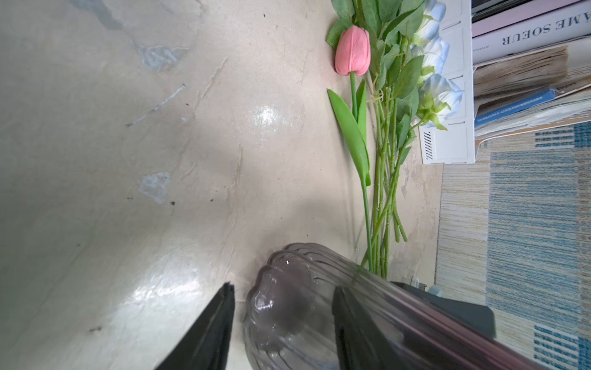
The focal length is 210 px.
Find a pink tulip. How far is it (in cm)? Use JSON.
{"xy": [354, 54], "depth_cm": 20.9}
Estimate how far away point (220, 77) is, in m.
0.14
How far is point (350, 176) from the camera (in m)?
0.26
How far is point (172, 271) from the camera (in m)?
0.12
